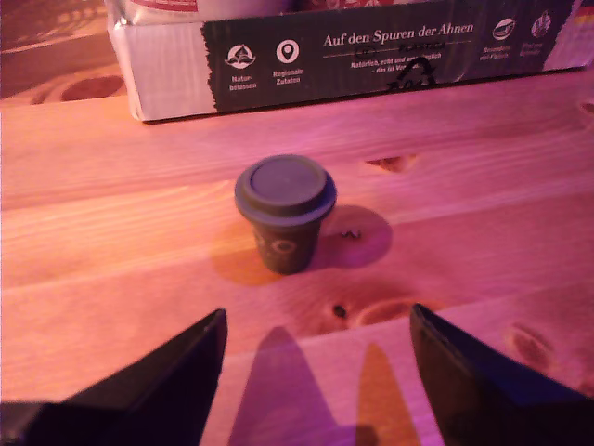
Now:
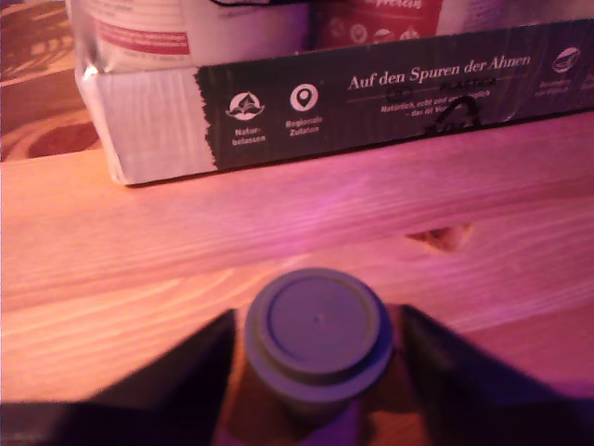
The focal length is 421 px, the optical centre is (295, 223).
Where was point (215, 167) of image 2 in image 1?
[215, 110]
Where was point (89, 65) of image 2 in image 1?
[120, 18]
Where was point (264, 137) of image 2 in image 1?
[255, 85]
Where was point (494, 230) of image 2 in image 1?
[434, 159]
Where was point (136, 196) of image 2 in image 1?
[152, 130]
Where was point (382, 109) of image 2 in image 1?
[352, 65]
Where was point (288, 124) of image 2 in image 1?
[274, 74]
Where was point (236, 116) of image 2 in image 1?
[232, 65]
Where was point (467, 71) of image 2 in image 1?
[420, 35]
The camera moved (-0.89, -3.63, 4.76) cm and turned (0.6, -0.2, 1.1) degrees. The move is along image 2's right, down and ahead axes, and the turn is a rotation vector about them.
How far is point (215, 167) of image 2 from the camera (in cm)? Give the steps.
Same point in image 1: (215, 110)
Lens distortion: small
With the camera's turn undone = (215, 110) rotated by (-0.6, 0.2, -1.1) degrees = (215, 116)
Disparity in y = 116 - 167 = -51 px
Pixels from centre = 116 - 223 = -107 px
Depth = (focal length * move down - pixels from centre * move ahead) / disparity = (421 * (-3.63) - (-107) * 4.76) / (-51) = (-1528.23 - (-509.32)) / (-51) = -1018.91 / (-51) = 20.0 cm
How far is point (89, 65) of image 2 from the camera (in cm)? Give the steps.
Same point in image 1: (120, 18)
Lens distortion: small
With the camera's turn undone = (120, 18) rotated by (-0.6, 0.2, -1.1) degrees = (119, 27)
Disparity in y = 27 - 65 = -38 px
Pixels from centre = 27 - 223 = -196 px
Depth = (focal length * move down - pixels from centre * move ahead) / disparity = (421 * (-3.63) - (-196) * 4.76) / (-38) = (-1528.23 - (-932.96)) / (-38) = -595.27 / (-38) = 15.7 cm
